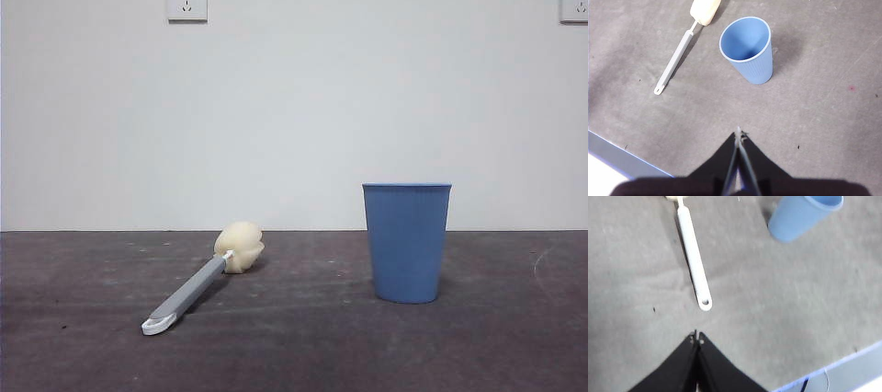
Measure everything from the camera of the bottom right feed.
the cup brush at pixel (686, 233) left or right of hand: Left.
the cup brush at pixel (686, 233) along-axis distance ahead of gripper: 0.315 meters.
